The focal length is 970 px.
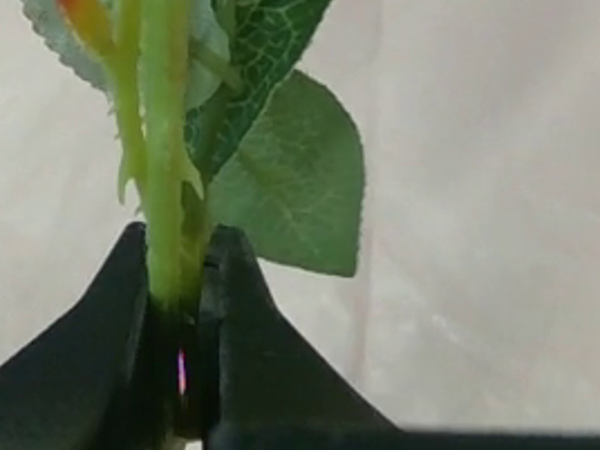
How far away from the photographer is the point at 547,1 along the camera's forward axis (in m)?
0.40

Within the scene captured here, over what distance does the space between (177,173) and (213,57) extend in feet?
0.05

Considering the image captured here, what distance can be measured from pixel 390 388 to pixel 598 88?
140 millimetres

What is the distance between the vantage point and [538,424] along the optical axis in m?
0.33

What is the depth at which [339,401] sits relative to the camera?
0.09 metres

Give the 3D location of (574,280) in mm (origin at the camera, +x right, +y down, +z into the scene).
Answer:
(95, 19, 348)

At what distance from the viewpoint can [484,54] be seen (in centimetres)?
39.3

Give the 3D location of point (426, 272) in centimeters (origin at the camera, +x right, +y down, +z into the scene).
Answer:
(4.6, 1.6, 36.2)

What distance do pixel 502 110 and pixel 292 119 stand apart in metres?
0.25

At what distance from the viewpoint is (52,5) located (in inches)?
4.13

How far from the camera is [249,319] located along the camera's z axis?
0.341ft

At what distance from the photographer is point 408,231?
370 millimetres

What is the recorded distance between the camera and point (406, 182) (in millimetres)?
379

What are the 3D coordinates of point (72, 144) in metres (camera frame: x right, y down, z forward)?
(-0.103, -0.036, 0.426)

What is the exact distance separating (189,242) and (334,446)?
0.272ft

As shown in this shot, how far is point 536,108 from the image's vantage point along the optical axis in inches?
14.86
